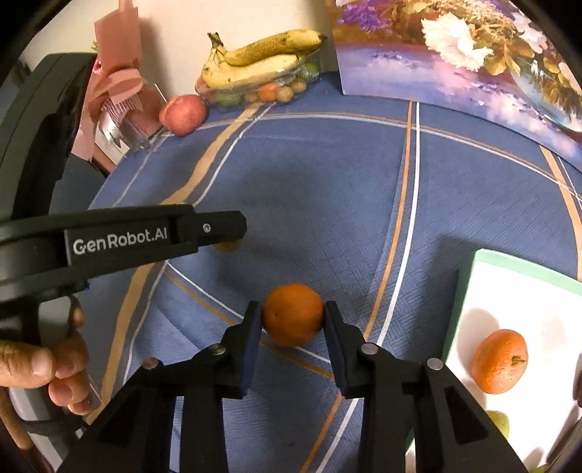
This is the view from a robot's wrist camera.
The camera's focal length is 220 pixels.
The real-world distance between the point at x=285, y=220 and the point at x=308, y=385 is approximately 12.1 centimeters.
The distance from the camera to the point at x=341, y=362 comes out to 7.1 centimeters.
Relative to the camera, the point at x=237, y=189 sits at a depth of 20.8 centimeters.
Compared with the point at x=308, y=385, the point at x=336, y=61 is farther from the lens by 14.7 centimeters.
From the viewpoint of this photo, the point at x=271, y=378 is 12.8 centimeters away.
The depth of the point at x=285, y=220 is 17.5 centimeters.
